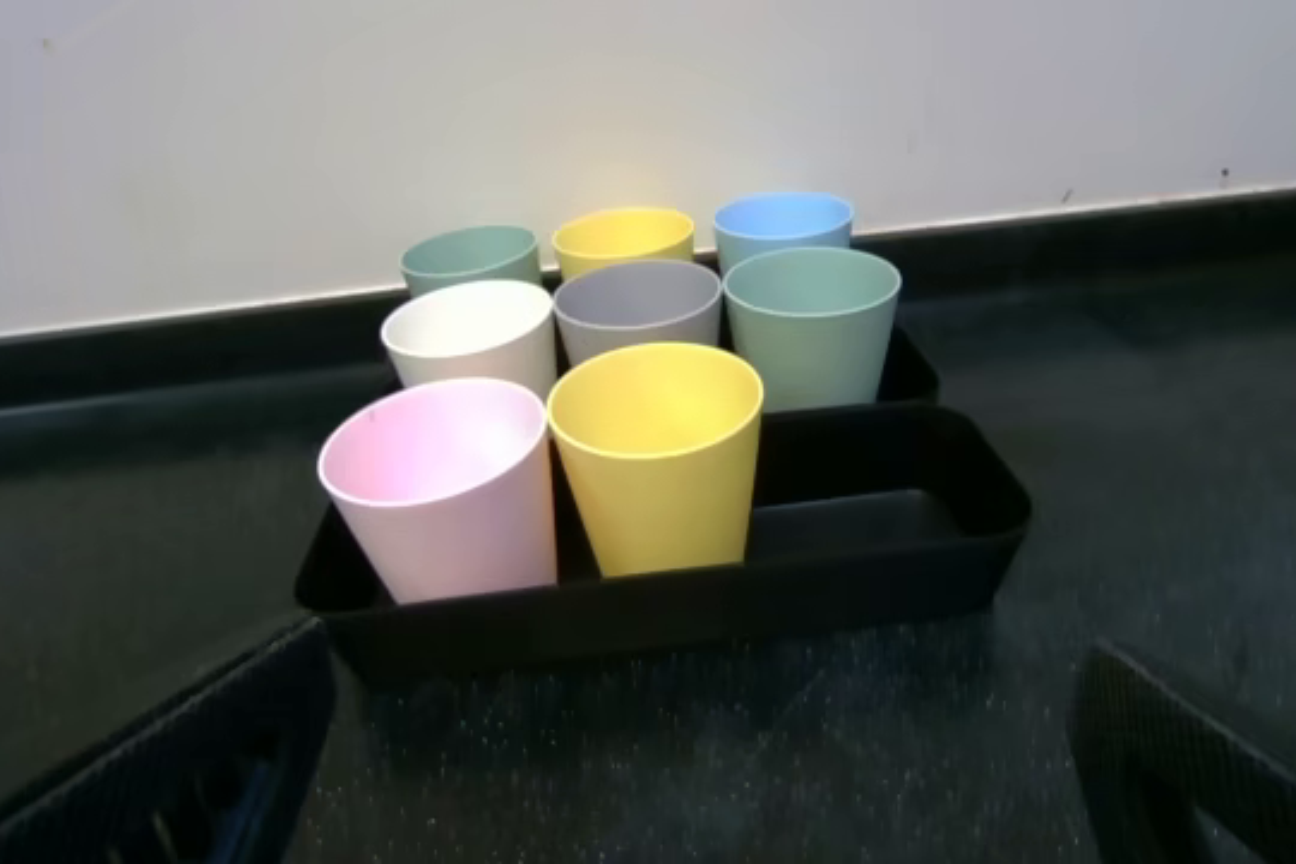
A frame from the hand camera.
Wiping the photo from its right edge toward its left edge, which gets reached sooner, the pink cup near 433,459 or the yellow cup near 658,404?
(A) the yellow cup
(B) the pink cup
(A) the yellow cup
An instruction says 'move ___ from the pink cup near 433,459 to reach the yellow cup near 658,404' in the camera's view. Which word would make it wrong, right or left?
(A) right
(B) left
(B) left
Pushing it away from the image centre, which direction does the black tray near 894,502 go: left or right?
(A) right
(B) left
(A) right
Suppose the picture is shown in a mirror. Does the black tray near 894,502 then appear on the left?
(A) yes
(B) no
(A) yes
